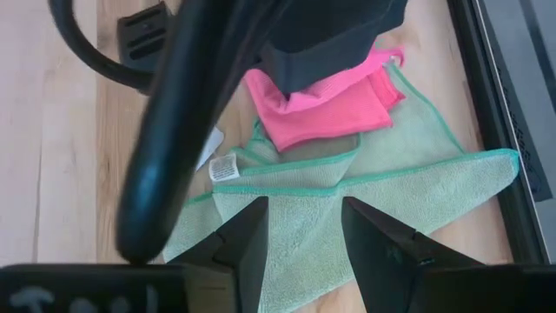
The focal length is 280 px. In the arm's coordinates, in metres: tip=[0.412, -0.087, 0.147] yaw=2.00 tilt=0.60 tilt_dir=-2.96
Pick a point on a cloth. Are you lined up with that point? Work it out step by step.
Cloth: pixel (339, 109)
Going straight down, the gripper lands at: (263, 214)
Gap right in the image: about 0.071 m
Gap up in the image: about 0.102 m
Image right, in the arm's axes = (cos(yaw), sin(yaw)) = (cos(2.00), sin(2.00)) = (-0.416, 0.909)
Image up, in the arm's axes = (-sin(yaw), cos(yaw)) = (-0.909, -0.416)
Move = gap right * image right + gap up * image up = 0.071 * (-0.416, 0.909) + 0.102 * (-0.909, -0.416) = (-0.122, 0.022) m
New position = tip + move = (0.412, -0.087) + (-0.122, 0.022) = (0.290, -0.065) m
Length of the move = sqrt((-0.122)^2 + 0.022^2) = 0.124 m
Lined up (within 0.02 m)? 0.124 >= 0.02, so no
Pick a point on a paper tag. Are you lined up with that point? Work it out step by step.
Paper tag: pixel (222, 166)
Going straight down, the gripper lands at: (263, 214)
Gap right in the image: about -0.038 m
Gap up in the image: about 0.039 m
Image right, in the arm's axes = (cos(yaw), sin(yaw)) = (cos(2.00), sin(2.00)) = (-0.416, 0.909)
Image up, in the arm's axes = (-sin(yaw), cos(yaw)) = (-0.909, -0.416)
Move = gap right * image right + gap up * image up = -0.038 * (-0.416, 0.909) + 0.039 * (-0.909, -0.416) = (-0.020, -0.051) m
New position = tip + move = (0.412, -0.087) + (-0.020, -0.051) = (0.392, -0.138) m
Length of the move = sqrt((-0.020)^2 + (-0.051)^2) = 0.055 m
Lined up (within 0.02 m)? 0.055 >= 0.02, so no
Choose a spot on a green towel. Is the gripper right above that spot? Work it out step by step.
Green towel: pixel (402, 166)
Going straight down, the gripper lands at: (263, 214)
Gap right in the image: about 0.144 m
Gap up in the image: about 0.050 m
Image right, in the arm's axes = (cos(yaw), sin(yaw)) = (cos(2.00), sin(2.00)) = (-0.416, 0.909)
Image up, in the arm's axes = (-sin(yaw), cos(yaw)) = (-0.909, -0.416)
Move = gap right * image right + gap up * image up = 0.144 * (-0.416, 0.909) + 0.050 * (-0.909, -0.416) = (-0.105, 0.110) m
New position = tip + move = (0.412, -0.087) + (-0.105, 0.110) = (0.307, 0.023) m
Length of the move = sqrt((-0.105)^2 + 0.110^2) = 0.152 m
Lined up (within 0.02 m)? 0.152 >= 0.02, so no
